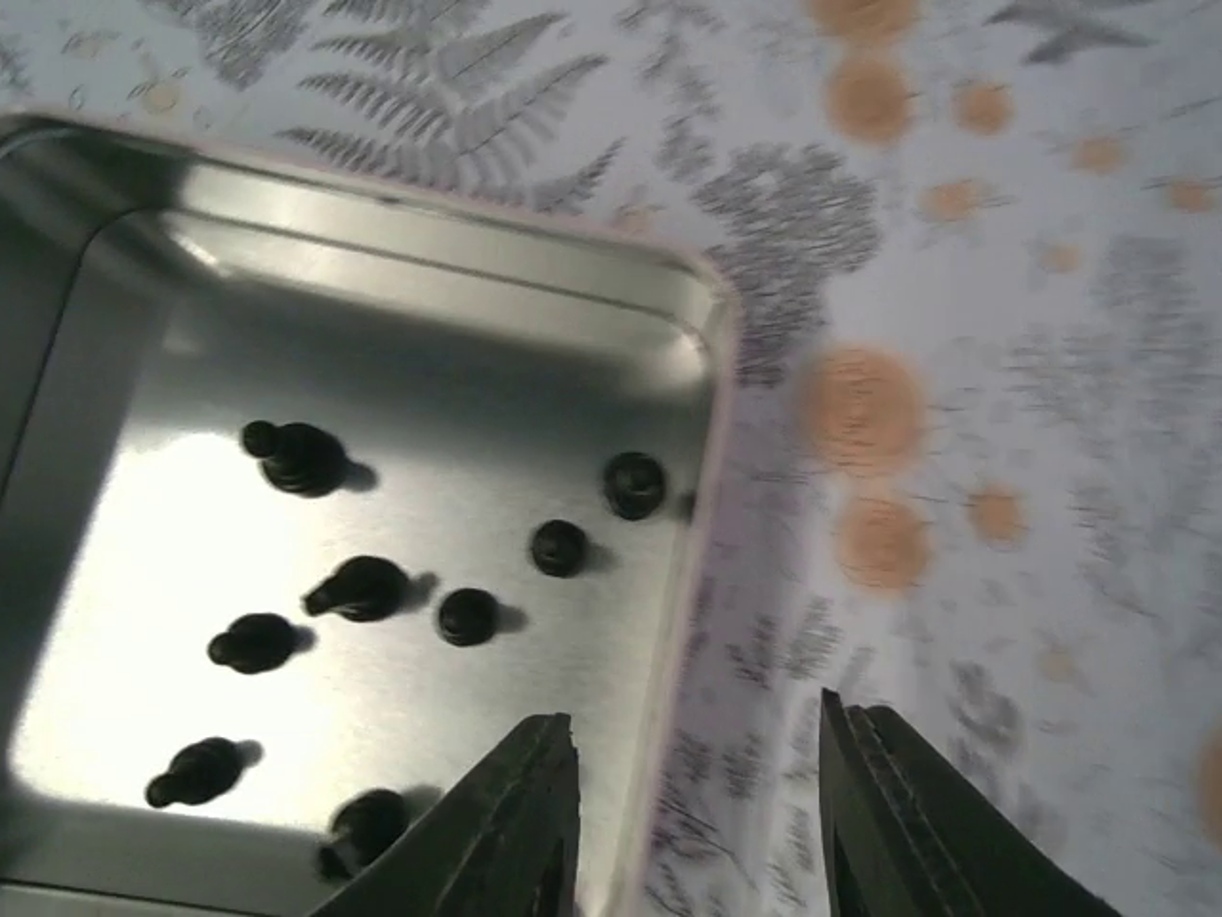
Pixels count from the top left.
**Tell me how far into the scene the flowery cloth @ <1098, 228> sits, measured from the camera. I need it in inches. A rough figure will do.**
about 11in

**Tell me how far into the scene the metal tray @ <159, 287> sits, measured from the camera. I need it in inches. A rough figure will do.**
about 9in

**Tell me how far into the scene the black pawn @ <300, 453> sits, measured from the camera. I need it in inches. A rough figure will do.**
about 8in

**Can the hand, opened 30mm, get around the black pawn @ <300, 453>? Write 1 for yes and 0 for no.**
1

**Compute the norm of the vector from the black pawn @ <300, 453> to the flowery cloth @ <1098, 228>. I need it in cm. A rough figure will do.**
about 26cm

